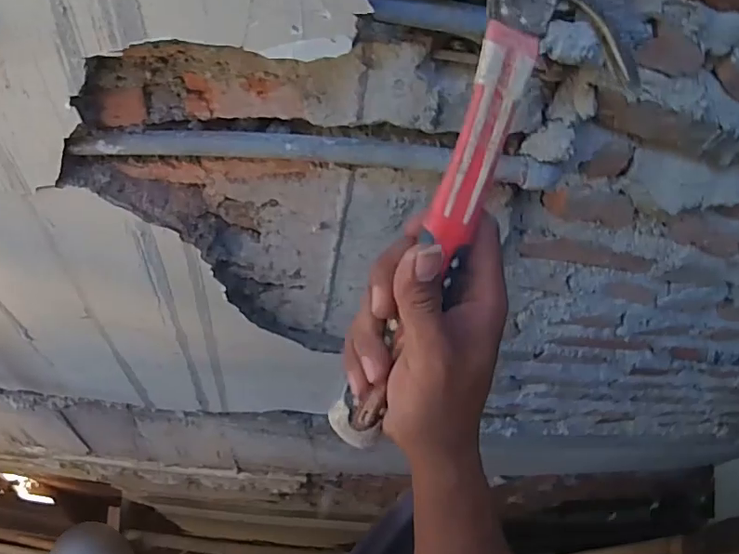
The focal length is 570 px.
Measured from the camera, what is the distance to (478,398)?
0.918ft

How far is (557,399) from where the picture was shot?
3.546ft

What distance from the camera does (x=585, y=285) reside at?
71.2cm

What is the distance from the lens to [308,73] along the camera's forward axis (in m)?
0.400

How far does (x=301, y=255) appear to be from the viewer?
60.6 centimetres

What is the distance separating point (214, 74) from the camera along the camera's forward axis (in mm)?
397

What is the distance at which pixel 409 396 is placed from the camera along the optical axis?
10.55 inches
